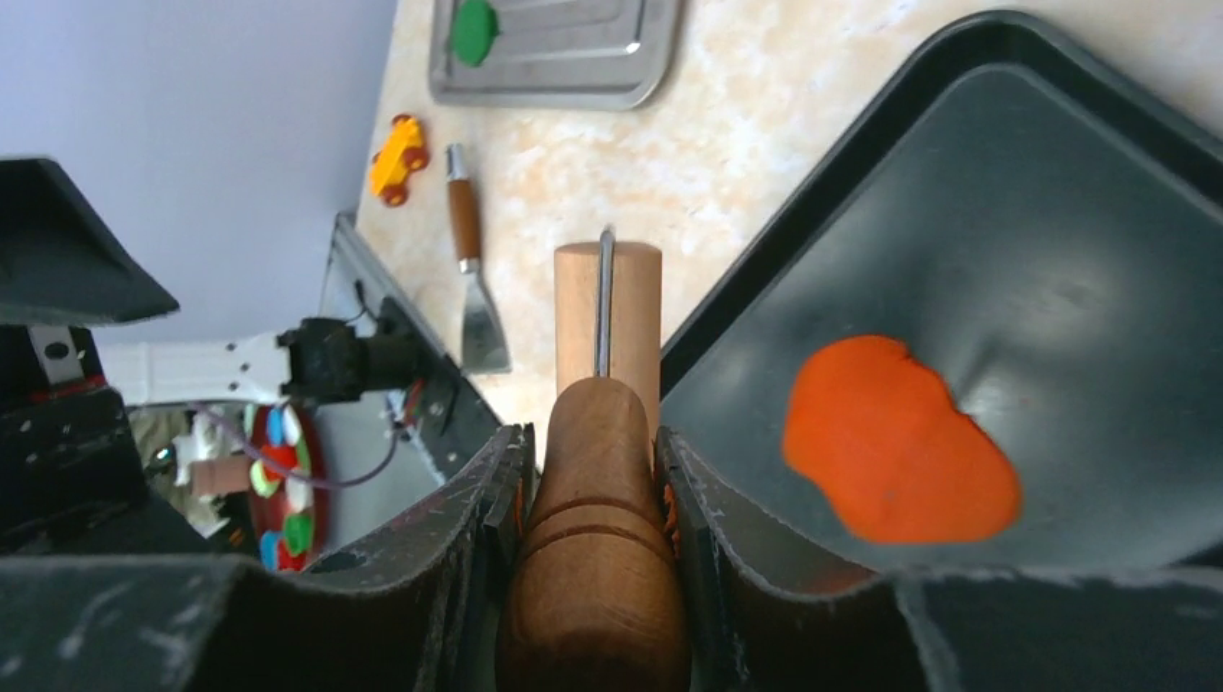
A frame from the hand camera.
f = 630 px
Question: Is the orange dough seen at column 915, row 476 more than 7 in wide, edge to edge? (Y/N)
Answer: N

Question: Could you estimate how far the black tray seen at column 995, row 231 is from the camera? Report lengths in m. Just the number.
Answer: 0.283

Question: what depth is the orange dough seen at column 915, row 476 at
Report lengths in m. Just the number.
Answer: 0.312

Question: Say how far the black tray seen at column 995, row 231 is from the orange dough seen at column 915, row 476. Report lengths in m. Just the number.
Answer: 0.124

